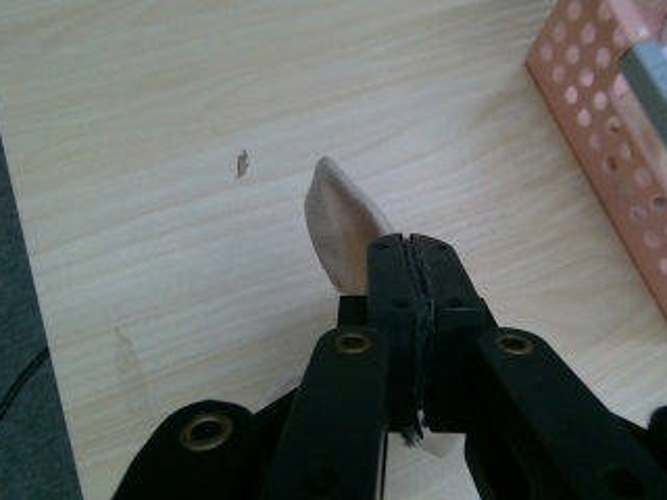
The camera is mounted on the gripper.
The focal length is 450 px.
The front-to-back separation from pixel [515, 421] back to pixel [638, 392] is 16.2 cm.
